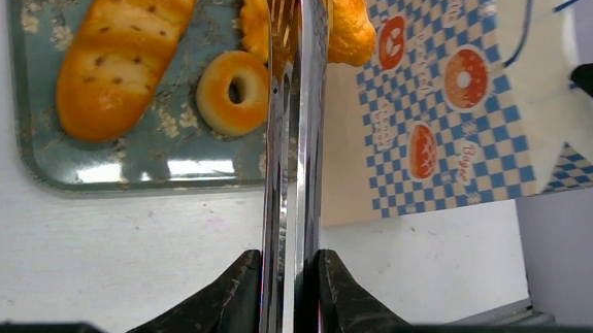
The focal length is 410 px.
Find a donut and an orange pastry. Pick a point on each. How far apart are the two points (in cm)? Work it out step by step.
Donut: pixel (233, 86), depth: about 45.5 cm
Orange pastry: pixel (121, 54), depth: about 36.6 cm
Gap in the image plane: about 8.7 cm
Depth gap = 45.5 - 36.6 = 8.9 cm
Total distance = sqrt(gap in the image plane^2 + depth gap^2) = sqrt(8.7^2 + 8.9^2) = 12.4 cm
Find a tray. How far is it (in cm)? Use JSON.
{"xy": [171, 152], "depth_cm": 43.7}
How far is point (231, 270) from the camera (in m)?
0.12
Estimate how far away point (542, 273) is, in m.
0.77
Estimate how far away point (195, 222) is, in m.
0.45
